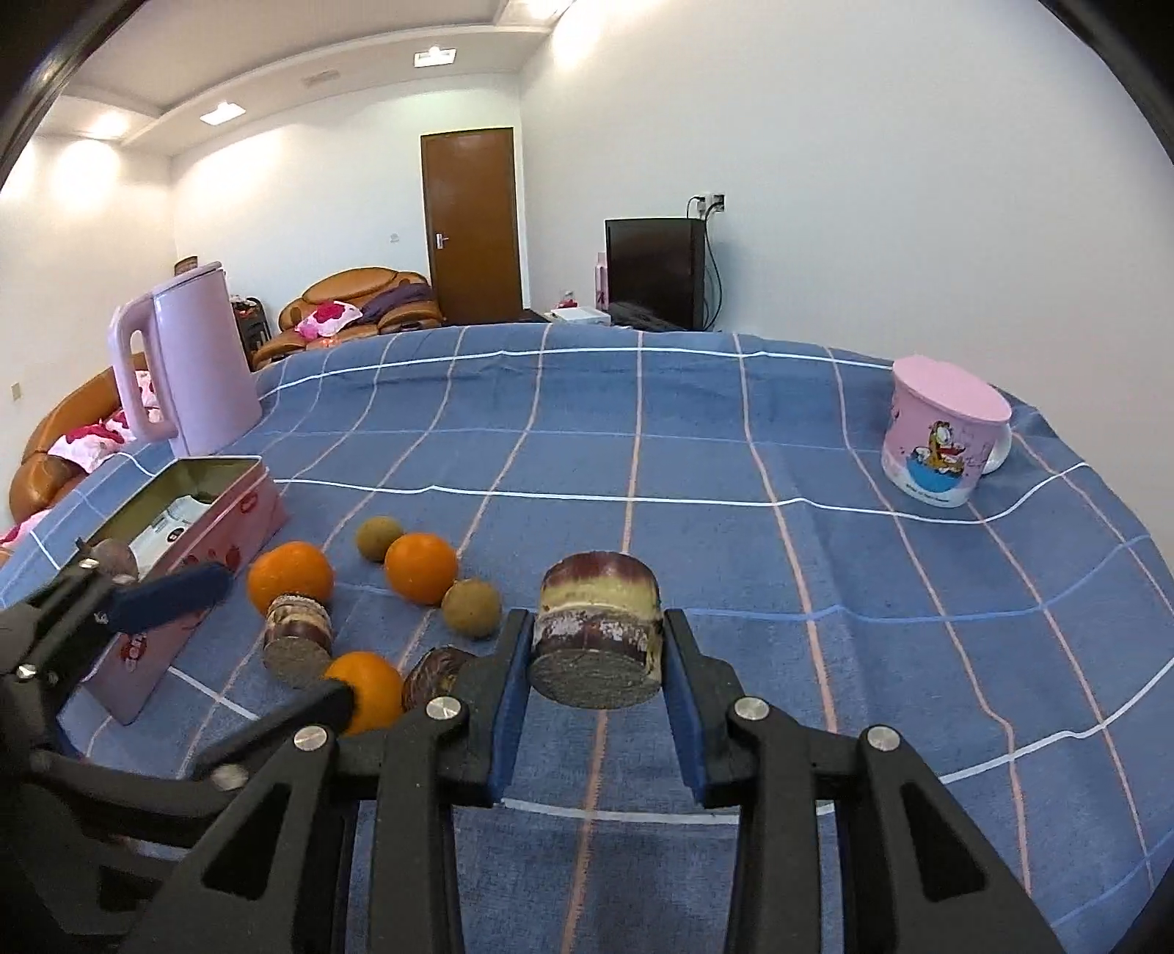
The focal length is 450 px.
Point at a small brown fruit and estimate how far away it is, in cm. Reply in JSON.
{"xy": [470, 607], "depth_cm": 17.9}
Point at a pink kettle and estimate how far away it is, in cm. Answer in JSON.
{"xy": [213, 385], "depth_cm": 35.8}
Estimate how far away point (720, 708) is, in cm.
7.7
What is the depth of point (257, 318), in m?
2.90
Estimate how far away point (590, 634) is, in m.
0.10
